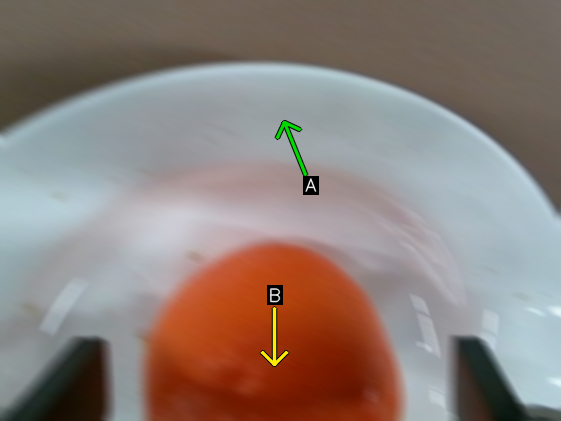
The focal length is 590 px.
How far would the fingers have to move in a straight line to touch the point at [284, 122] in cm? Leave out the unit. 6.4
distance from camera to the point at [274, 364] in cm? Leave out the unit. 14.6
